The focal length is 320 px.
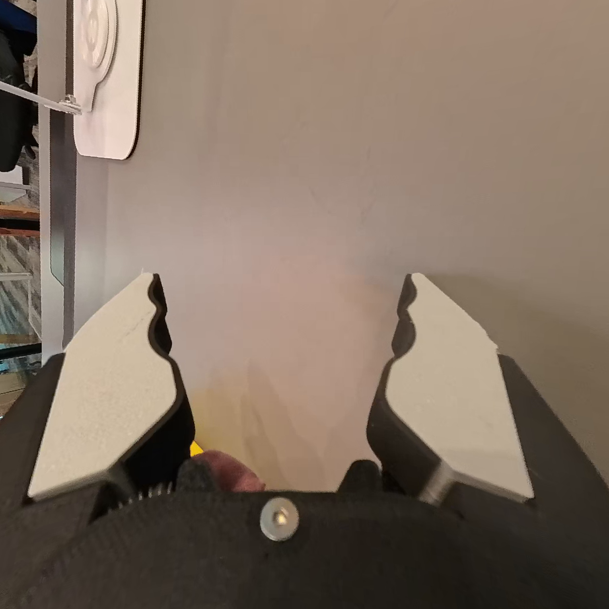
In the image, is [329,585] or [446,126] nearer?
[329,585]

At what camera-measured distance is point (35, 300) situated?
10.771ft

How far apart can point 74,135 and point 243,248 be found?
33.6 centimetres

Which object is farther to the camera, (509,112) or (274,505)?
(509,112)

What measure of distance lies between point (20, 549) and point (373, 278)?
144mm

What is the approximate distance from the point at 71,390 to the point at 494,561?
8.5 cm

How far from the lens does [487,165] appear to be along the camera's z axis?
0.12 meters

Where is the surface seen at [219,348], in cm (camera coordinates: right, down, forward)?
(-6.5, 3.2, 23.9)

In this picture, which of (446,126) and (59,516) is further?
(446,126)

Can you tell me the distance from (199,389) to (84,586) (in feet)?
0.76

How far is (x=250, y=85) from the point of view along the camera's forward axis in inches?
7.56

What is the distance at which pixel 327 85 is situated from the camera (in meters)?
0.16

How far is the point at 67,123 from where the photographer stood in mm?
389

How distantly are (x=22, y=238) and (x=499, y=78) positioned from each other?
15.459ft

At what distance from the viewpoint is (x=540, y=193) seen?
0.12 metres

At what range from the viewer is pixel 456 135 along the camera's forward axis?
0.13 metres

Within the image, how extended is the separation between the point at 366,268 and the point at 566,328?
7.7cm

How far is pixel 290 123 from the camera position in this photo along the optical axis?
0.18m

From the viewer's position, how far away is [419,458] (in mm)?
65

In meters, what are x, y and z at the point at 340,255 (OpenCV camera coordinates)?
(0.018, -0.026, 0.168)

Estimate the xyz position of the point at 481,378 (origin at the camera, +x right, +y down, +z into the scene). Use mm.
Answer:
(42, 17, 81)
